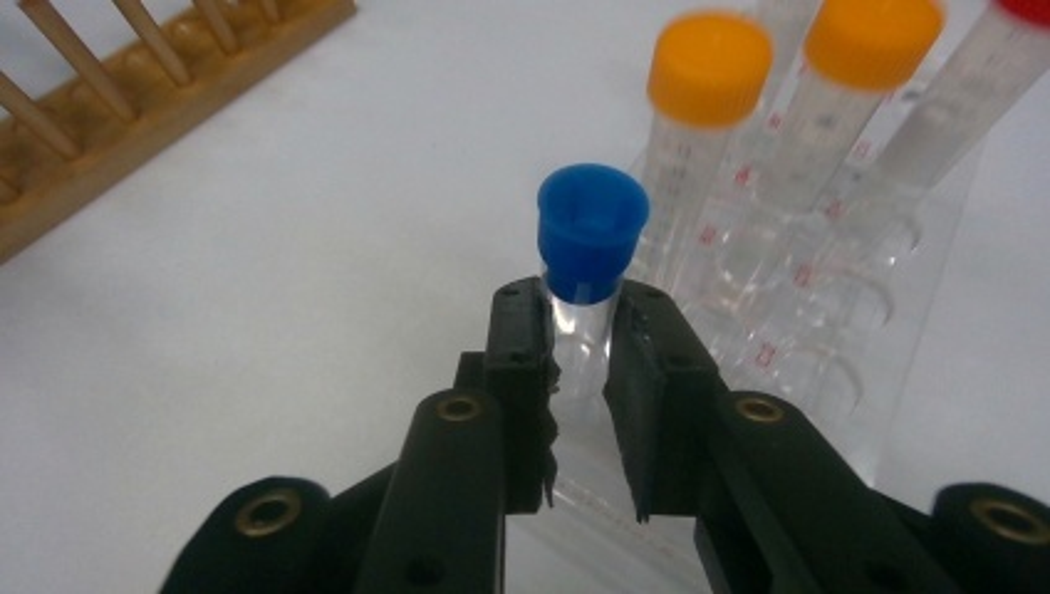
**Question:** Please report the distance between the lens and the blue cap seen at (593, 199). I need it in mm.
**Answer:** It's roughly 66 mm from the lens.

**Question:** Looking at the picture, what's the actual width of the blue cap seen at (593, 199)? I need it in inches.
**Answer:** I'd put it at 0.5 in.

